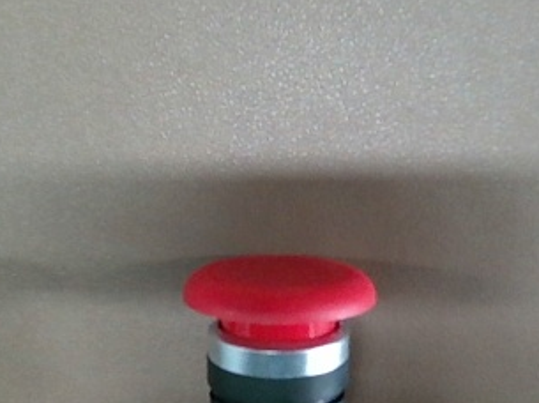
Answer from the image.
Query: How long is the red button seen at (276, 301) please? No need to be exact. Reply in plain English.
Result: I'd say 4 centimeters.
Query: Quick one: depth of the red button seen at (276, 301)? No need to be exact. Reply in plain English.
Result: The red button seen at (276, 301) sits about 13 centimeters away.
